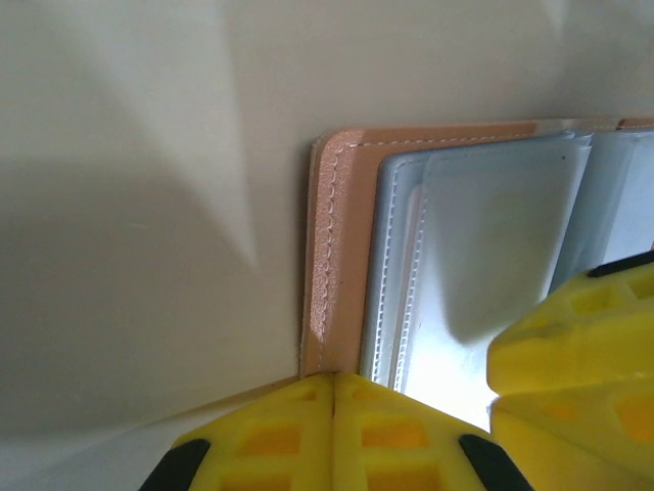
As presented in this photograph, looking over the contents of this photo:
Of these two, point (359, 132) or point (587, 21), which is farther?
point (587, 21)

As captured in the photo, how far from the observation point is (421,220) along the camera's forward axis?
8.2 centimetres

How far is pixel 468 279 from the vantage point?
98 millimetres

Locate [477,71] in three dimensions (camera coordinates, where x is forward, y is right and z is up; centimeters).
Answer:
(8.5, 3.2, 3.7)

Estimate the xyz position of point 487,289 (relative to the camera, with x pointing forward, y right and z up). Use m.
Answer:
(0.104, 0.042, -0.012)

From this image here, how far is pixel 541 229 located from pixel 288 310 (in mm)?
73

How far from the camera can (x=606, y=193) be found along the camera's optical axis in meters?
0.118

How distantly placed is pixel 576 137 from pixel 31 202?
117 mm

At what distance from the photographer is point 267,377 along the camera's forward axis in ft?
0.279

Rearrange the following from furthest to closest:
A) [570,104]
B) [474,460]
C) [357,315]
[570,104]
[357,315]
[474,460]

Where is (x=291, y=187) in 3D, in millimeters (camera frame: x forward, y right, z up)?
(72, -6, 10)

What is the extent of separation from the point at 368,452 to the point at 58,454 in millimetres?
52

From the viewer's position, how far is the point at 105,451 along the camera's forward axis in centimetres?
7.2

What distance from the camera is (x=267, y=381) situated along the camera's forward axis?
8.5cm

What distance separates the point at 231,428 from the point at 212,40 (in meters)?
0.061

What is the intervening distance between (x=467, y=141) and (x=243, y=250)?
51 mm

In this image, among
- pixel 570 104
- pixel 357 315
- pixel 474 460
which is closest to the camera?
pixel 474 460

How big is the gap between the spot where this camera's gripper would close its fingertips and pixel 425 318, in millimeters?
28

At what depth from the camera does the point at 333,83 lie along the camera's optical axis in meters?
0.069

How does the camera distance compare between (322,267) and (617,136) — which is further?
(617,136)

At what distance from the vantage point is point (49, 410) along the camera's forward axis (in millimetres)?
64

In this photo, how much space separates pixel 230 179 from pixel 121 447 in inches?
2.09

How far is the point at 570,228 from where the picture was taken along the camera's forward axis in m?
0.116

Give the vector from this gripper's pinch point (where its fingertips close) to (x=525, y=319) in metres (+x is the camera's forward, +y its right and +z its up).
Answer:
(0.011, 0.050, 0.015)

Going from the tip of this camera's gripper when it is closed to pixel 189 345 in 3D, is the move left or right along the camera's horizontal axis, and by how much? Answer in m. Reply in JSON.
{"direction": "left", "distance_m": 0.027}

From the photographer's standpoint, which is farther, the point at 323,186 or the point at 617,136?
the point at 617,136

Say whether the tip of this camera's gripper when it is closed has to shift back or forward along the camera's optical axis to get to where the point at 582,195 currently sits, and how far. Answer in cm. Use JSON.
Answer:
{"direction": "forward", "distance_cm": 2.0}
